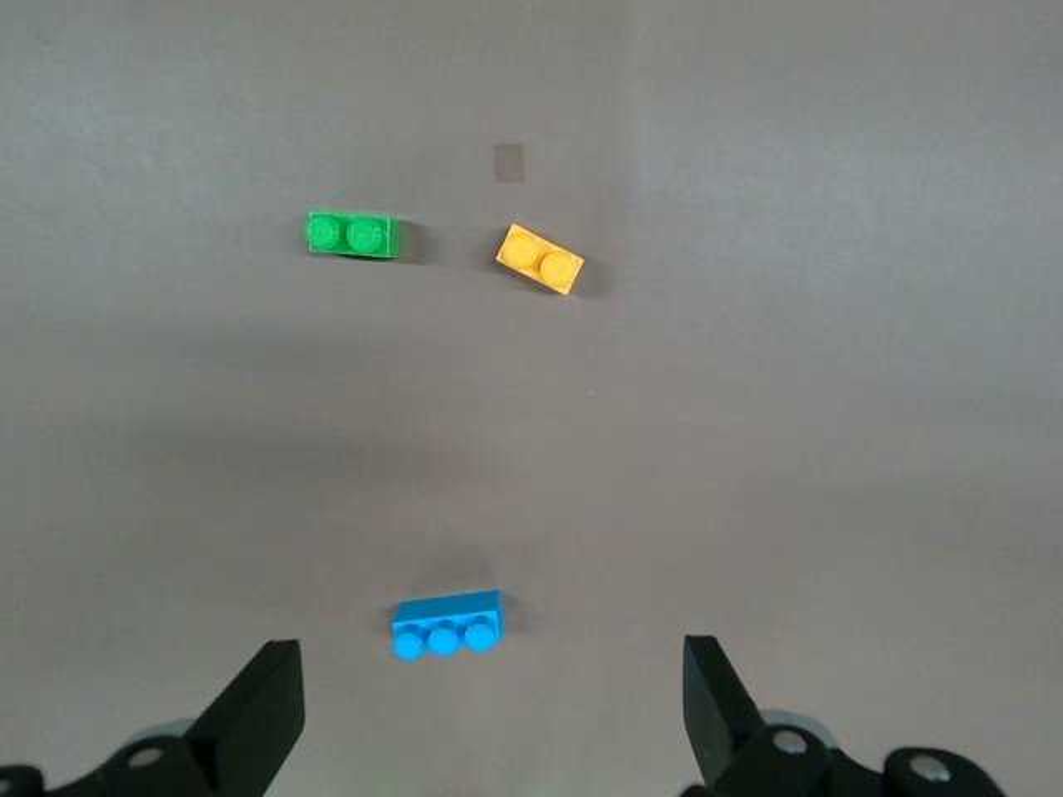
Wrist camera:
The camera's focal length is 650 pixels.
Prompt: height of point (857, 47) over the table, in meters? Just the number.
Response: 0.000

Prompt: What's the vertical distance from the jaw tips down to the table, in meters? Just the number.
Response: 0.404

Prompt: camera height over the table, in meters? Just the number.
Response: 0.550

